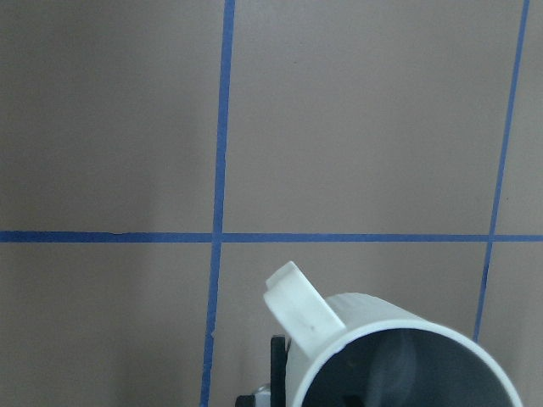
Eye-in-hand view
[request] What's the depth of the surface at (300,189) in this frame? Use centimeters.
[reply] Approximately 43.1 cm
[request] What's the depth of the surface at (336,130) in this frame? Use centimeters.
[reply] Approximately 43.8 cm
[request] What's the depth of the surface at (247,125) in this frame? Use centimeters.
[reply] Approximately 39.9 cm
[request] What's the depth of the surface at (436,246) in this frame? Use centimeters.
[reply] Approximately 51.5 cm
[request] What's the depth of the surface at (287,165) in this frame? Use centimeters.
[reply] Approximately 42.1 cm
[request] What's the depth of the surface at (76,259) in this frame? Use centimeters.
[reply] Approximately 35.7 cm
